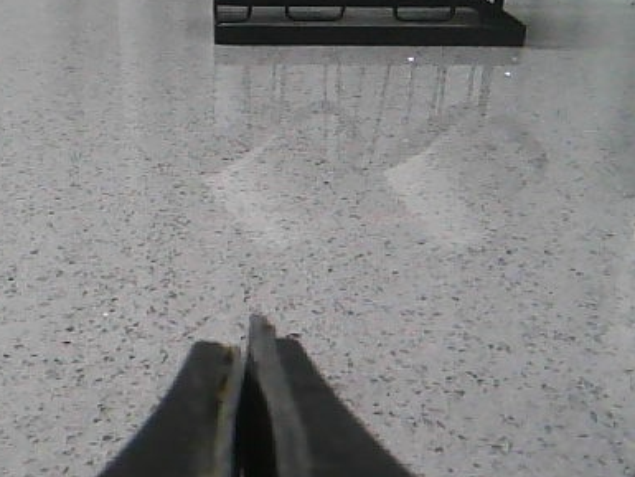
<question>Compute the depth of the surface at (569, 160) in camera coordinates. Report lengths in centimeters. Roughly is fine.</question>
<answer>Looks like 41 cm.</answer>
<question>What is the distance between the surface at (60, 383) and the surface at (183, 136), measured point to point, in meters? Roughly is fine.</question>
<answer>It comes to 0.20 m.</answer>
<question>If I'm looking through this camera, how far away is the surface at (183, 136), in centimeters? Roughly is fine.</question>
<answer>Estimated at 41 cm.</answer>
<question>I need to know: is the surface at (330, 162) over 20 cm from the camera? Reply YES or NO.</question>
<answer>YES.</answer>
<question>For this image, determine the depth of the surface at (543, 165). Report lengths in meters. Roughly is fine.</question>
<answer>Roughly 0.40 m from the viewpoint.</answer>
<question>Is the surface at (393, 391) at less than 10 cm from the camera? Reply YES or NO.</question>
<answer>NO.</answer>
